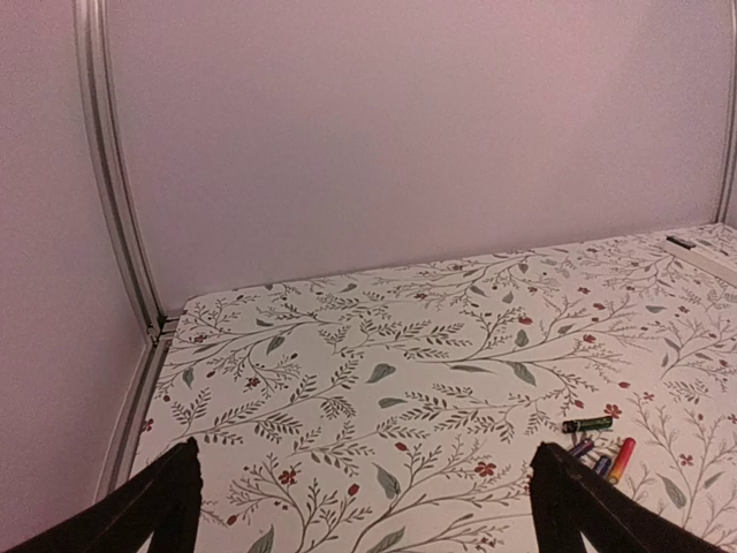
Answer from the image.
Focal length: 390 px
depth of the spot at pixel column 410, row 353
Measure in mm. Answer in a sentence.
Relative to the camera, the spot at pixel column 410, row 353 sits at a depth of 371 millimeters.
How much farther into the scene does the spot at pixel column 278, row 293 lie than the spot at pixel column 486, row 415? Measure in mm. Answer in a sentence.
In this image, the spot at pixel column 278, row 293 is behind the spot at pixel column 486, row 415 by roughly 203 millimeters.
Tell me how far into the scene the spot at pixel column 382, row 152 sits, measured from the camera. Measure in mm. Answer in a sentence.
The spot at pixel column 382, row 152 sits 479 millimeters from the camera.
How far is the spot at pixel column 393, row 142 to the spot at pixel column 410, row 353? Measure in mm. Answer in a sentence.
The real-world distance between the spot at pixel column 393, row 142 and the spot at pixel column 410, row 353 is approximately 263 millimeters.
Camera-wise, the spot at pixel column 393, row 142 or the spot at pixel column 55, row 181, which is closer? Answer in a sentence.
Of the spot at pixel column 393, row 142 and the spot at pixel column 55, row 181, the lower depth value goes to the spot at pixel column 55, row 181.
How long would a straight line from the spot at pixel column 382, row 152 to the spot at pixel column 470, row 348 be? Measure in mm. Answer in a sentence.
In the real scene, the spot at pixel column 382, row 152 and the spot at pixel column 470, row 348 are separated by 262 millimeters, point to point.
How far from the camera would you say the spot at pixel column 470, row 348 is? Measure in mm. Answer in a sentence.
The distance from the camera to the spot at pixel column 470, row 348 is 370 millimeters.
